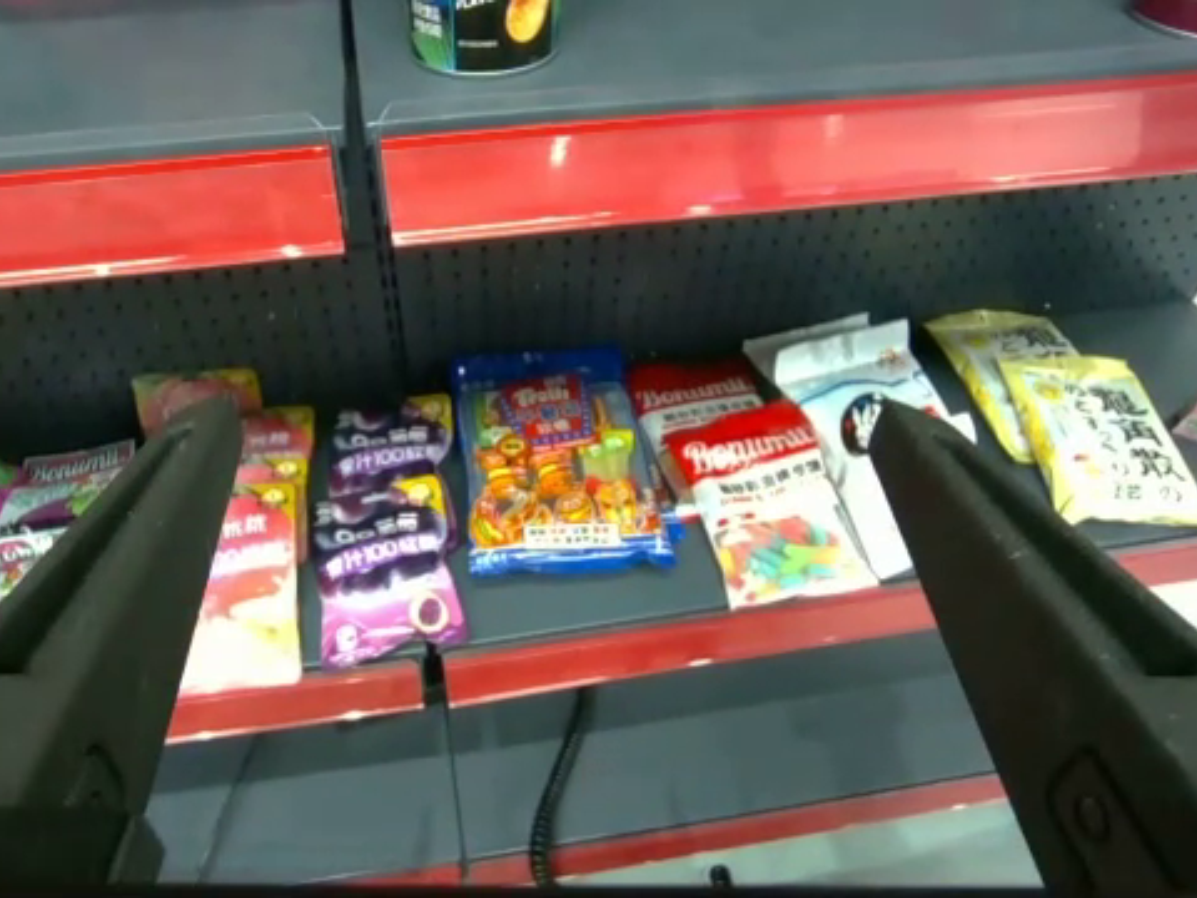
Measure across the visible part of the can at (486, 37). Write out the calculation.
Real span ≈ 6.0 cm
Opposite edges: (412, 37), (554, 37)
Apparent span = 554 − 412 = 142 px
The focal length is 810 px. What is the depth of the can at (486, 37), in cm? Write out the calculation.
Distance = focal length × real span ÷ apparent span = 810 × 6.0 ÷ 142 = 34.2 cm
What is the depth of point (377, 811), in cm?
91.5
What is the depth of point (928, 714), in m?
1.02
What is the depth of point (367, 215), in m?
0.32
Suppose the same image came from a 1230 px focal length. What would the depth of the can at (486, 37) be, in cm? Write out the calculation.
Distance = focal length × real span ÷ apparent span = 1230 × 6.0 ÷ 142 = 52.0 cm
